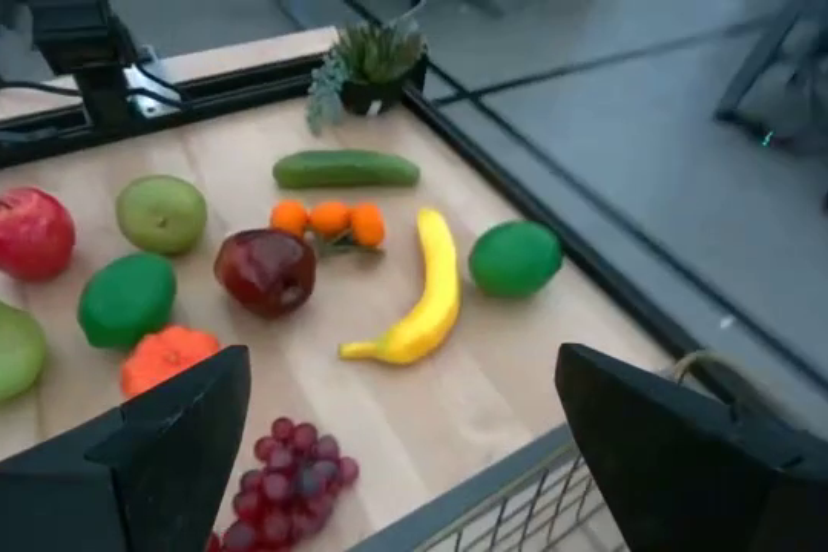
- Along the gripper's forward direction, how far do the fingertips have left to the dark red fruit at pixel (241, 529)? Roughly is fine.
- 12 cm
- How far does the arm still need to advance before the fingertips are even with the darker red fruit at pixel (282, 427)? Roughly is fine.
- 19 cm
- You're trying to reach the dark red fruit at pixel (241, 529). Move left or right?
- left
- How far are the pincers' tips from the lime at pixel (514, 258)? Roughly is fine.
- 34 cm
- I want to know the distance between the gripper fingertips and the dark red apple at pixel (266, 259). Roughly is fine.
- 30 cm
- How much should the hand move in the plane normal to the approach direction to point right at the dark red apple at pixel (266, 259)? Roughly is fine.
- left 8 cm / down 7 cm
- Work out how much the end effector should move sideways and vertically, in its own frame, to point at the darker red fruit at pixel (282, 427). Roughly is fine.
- left 6 cm / down 17 cm
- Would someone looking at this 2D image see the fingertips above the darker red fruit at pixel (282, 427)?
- yes
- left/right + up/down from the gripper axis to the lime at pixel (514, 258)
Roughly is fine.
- right 13 cm / down 8 cm
